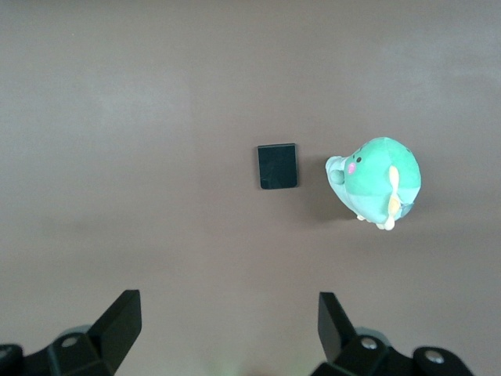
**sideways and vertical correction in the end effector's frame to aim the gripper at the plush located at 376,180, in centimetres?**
18 centimetres right, 4 centimetres up

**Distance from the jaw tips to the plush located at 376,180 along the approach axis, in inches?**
About 10 inches

